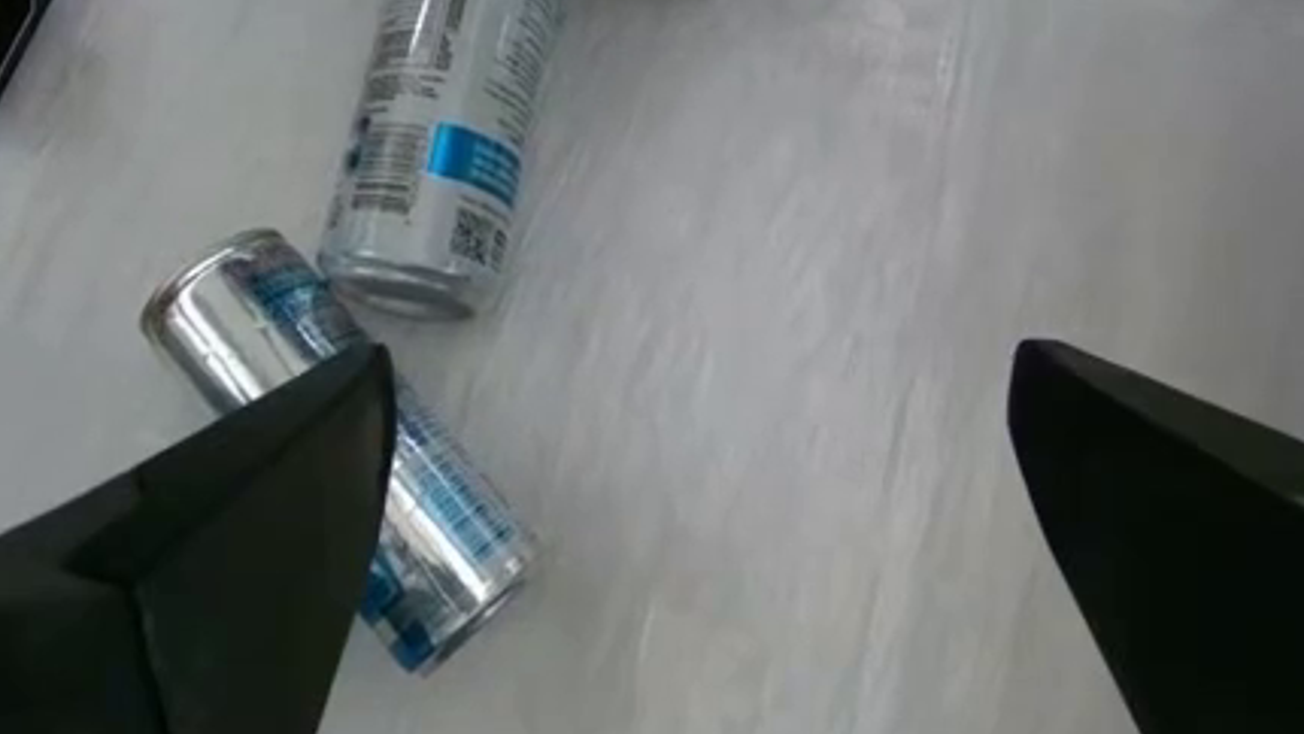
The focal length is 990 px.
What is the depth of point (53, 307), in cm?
34.0
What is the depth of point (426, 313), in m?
0.332
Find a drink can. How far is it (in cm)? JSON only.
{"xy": [416, 244], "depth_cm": 29.3}
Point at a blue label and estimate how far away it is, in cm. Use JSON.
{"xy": [471, 156], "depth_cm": 30.3}
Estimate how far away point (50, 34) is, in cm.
36.8
